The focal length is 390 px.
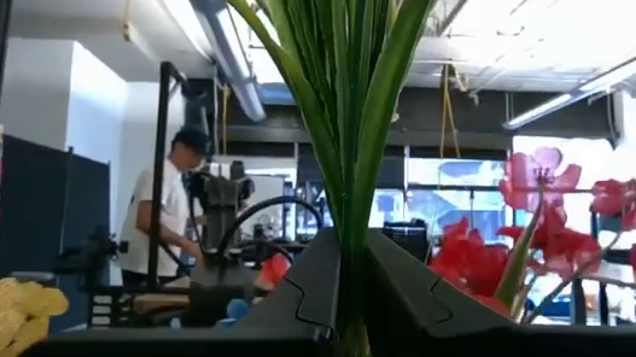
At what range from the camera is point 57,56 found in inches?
145.45

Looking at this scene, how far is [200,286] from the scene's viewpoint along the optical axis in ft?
1.212

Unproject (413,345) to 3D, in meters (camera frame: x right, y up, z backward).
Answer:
(0.015, -0.027, -0.062)

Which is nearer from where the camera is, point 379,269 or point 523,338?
point 523,338

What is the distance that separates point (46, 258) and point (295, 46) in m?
3.776

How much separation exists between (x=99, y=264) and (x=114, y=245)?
158 millimetres

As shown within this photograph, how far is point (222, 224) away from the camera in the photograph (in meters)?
0.493

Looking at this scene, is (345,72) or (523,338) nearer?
(523,338)

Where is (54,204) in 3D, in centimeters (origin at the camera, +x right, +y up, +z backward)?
(-220.7, -21.8, -324.8)

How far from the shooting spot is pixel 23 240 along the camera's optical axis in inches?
114.43

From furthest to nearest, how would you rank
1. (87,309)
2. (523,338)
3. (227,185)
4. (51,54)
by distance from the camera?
(51,54)
(87,309)
(227,185)
(523,338)

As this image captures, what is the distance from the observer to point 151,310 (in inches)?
59.82

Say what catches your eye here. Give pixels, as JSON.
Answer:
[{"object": "person", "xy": [170, 229]}]

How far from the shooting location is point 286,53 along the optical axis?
109mm

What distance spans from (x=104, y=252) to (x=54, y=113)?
2.514 metres

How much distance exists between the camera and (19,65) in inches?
143.92

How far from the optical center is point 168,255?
5.921 feet
